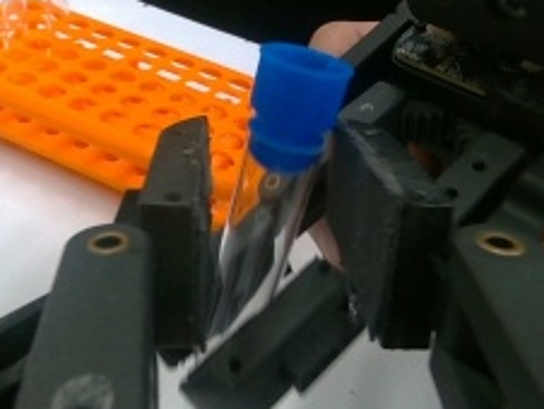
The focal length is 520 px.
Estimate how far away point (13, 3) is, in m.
0.328
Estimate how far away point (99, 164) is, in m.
0.313
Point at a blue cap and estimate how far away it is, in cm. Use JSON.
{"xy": [304, 75], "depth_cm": 8.3}
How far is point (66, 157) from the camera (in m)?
0.315
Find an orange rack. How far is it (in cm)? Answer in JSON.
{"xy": [66, 85], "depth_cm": 32.3}
